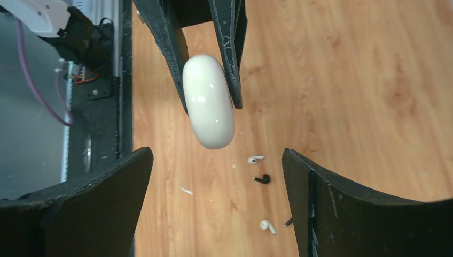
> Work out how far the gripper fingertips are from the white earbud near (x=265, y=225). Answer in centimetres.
Distance is 32.2 centimetres.
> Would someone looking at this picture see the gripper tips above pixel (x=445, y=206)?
Yes.
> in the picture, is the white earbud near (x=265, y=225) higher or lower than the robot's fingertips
The white earbud near (x=265, y=225) is lower in the picture.
